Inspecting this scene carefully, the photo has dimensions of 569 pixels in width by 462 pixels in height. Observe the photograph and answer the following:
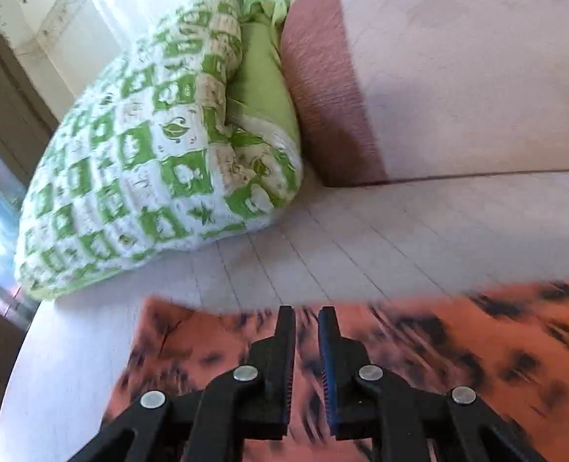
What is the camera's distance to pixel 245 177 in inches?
9.36

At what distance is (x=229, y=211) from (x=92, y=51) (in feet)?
2.752

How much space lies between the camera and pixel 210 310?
0.802 ft

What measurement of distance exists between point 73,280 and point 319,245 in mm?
305

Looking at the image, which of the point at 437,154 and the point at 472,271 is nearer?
the point at 472,271

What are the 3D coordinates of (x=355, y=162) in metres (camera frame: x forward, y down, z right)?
(0.306, -0.072, 0.074)

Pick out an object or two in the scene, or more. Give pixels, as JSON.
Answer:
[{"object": "blurred orange garment", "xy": [518, 370]}]

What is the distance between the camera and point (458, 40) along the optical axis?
199 mm

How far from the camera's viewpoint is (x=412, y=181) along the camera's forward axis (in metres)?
0.255

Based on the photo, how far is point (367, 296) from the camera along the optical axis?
0.643 ft

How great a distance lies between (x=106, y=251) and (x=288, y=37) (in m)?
0.304

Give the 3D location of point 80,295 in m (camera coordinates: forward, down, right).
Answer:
(0.355, 0.091, -0.292)

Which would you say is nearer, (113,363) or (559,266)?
(559,266)

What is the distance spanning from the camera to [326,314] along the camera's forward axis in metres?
0.108

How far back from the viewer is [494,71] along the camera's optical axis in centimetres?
19.5

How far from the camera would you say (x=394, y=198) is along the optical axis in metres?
0.248

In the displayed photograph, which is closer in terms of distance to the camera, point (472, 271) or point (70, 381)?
point (472, 271)

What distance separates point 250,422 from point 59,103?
1.139 meters
